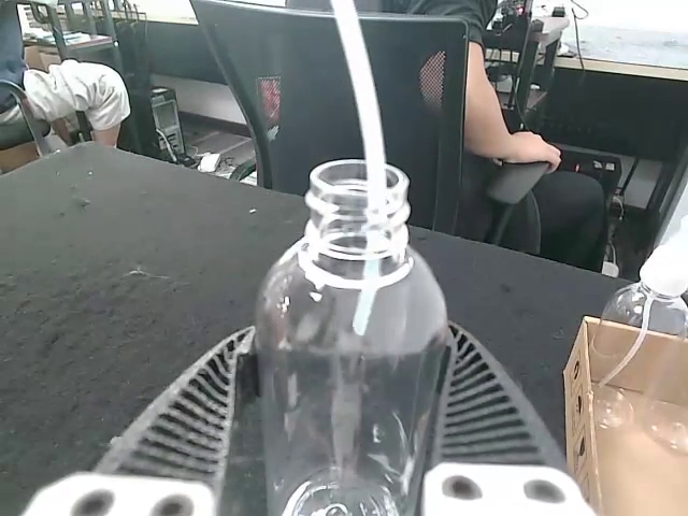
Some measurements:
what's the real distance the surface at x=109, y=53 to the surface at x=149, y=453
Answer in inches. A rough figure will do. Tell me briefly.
It comes to 108 inches.
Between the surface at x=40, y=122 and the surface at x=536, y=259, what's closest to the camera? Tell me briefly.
The surface at x=536, y=259 is nearer the lens.
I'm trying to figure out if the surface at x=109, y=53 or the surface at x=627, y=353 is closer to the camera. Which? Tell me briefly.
The surface at x=627, y=353 is the nearer one.
